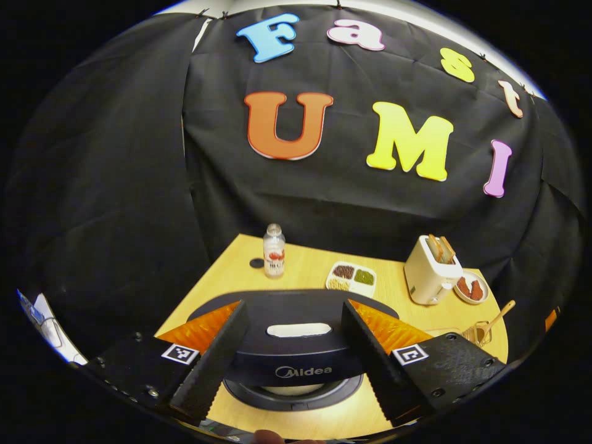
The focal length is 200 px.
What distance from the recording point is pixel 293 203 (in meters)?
0.76

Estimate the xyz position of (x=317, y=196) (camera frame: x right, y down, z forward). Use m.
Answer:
(0.082, -0.109, 0.728)

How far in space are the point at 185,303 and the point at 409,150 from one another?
939 millimetres

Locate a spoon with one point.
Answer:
(501, 313)

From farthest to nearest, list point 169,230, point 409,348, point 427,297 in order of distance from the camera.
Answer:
point 169,230 > point 427,297 > point 409,348

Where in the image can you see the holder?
(478, 333)

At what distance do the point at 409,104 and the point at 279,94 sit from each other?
485 mm

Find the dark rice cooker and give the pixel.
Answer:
(290,370)

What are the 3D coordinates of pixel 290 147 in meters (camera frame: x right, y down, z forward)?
(-0.023, -0.312, 0.675)

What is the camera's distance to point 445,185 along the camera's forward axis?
602 millimetres

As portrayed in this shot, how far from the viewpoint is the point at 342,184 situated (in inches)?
27.68

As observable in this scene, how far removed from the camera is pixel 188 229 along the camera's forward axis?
814mm

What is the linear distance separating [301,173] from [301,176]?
0.044 feet

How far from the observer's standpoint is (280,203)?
0.77 m

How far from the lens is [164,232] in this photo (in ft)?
2.31

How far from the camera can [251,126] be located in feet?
2.12

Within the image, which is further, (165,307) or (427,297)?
(165,307)

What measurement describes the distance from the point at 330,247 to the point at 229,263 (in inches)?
16.37

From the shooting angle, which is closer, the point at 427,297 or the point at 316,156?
the point at 427,297

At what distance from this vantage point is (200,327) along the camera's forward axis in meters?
0.10
